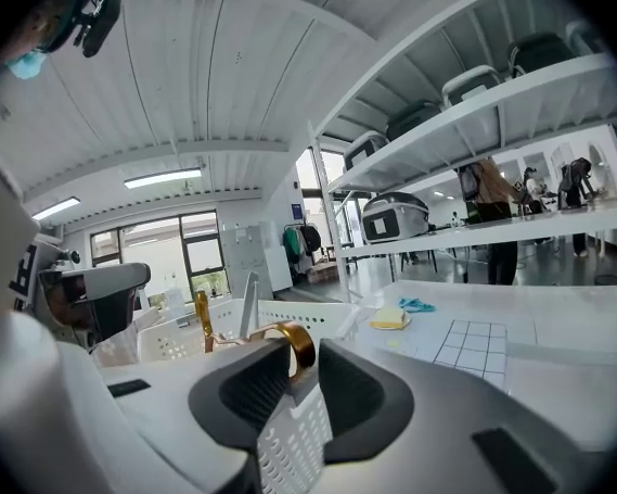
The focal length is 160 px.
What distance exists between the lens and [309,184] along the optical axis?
469.6 cm

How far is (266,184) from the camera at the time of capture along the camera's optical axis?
11.444 feet

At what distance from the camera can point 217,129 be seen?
1684 millimetres

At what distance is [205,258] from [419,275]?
13.795 ft

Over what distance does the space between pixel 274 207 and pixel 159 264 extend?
2984 millimetres

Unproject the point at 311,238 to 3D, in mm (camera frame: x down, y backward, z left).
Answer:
(-206, -3858, -77)

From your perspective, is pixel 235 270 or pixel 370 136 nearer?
pixel 370 136

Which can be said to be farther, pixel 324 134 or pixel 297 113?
pixel 297 113

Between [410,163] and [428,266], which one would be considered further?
[428,266]

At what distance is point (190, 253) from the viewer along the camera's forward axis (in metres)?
3.259

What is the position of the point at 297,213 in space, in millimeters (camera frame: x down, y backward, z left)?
(-873, -4204, 280)

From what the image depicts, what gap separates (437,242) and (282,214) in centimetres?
377.9

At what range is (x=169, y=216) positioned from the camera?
10.138 feet

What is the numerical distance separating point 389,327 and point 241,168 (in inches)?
127.74

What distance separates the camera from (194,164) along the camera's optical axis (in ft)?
7.181

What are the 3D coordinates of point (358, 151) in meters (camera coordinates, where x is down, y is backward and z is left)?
(-0.554, -0.859, -0.286)

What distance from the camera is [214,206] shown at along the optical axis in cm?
339.8

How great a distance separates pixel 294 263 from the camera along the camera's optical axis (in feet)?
12.241

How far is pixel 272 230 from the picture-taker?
3734 millimetres

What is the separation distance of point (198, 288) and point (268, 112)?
3.608m

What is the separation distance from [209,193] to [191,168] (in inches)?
60.67

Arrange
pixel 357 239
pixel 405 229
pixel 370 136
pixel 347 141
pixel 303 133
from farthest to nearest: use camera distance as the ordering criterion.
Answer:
1. pixel 357 239
2. pixel 303 133
3. pixel 347 141
4. pixel 370 136
5. pixel 405 229

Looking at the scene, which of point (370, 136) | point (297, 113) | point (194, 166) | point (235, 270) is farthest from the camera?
point (235, 270)
